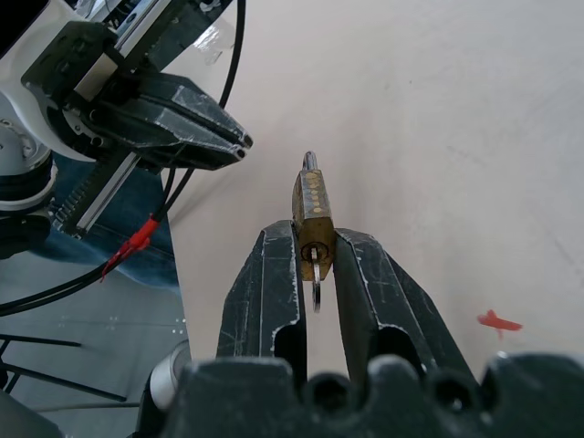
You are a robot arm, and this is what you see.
Query: For this image, determine the depth of the brass padlock at (312, 211).
1: 0.046 m
2: 0.010 m
3: 0.099 m
4: 0.021 m
Result: 3
Query: dist the spot at pixel (296, 287) to the brass padlock at (312, 211)?
1: 0.034 m
2: 0.074 m
Result: 1
Query: Which is closer to the camera if you compare the spot at pixel (151, 70) and the spot at pixel (398, 423)?
1: the spot at pixel (151, 70)
2: the spot at pixel (398, 423)
Result: 2
Query: hey which is further back, the spot at pixel (296, 287) or the spot at pixel (88, 138)
1: the spot at pixel (88, 138)
2: the spot at pixel (296, 287)
Result: 1
Query: How far would I have to move to get from the spot at pixel (88, 138) to the spot at pixel (358, 187) in a straight line?
1: 0.504 m
2: 0.083 m
3: 0.276 m
4: 0.151 m
Result: 4
